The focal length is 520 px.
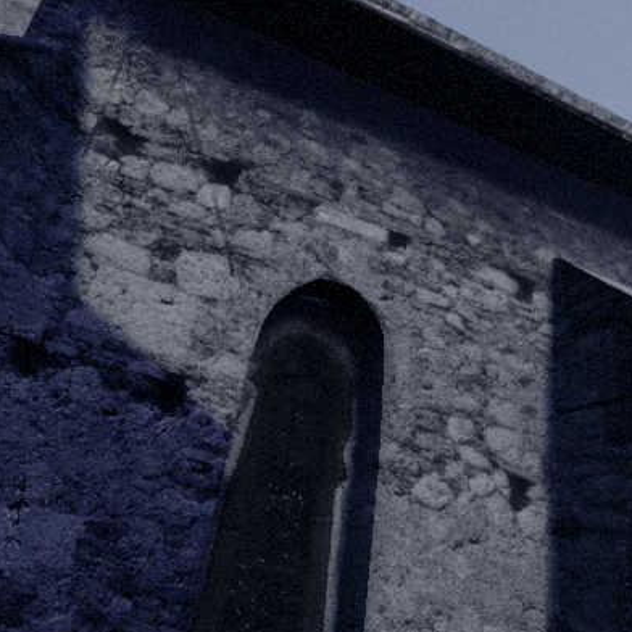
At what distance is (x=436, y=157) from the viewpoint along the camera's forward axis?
13.9ft

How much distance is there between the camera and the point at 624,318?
11.9 ft

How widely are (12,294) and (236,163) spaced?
166 centimetres

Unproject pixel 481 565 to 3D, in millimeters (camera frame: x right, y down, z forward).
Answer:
(989, 1531, 3256)

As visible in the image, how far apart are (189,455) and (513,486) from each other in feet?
7.08

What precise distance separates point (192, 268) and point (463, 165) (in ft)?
8.04

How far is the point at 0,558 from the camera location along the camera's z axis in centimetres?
223

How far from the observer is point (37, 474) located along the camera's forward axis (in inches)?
94.6

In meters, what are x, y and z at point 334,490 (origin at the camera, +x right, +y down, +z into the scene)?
(0.10, 1.15, 3.36)

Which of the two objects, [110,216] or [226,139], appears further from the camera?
[226,139]

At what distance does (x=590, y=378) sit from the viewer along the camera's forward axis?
3.69m

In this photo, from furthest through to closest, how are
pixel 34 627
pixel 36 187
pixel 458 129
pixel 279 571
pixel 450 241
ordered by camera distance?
1. pixel 458 129
2. pixel 450 241
3. pixel 279 571
4. pixel 36 187
5. pixel 34 627

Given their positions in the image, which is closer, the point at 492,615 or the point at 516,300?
the point at 492,615

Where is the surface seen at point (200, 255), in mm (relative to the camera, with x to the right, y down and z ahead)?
(-729, -371, 3155)

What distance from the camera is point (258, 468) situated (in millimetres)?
3206

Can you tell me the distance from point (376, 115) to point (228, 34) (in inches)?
49.8

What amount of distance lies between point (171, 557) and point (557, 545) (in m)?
2.50

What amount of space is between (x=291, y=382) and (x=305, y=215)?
1.15 metres

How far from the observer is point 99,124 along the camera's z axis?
3159mm

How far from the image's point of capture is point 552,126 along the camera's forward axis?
4279 millimetres

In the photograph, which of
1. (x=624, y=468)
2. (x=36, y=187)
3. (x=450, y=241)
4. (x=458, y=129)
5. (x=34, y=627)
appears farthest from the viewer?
(x=458, y=129)

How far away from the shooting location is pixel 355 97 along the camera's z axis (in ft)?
13.5

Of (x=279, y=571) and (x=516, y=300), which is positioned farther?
(x=516, y=300)
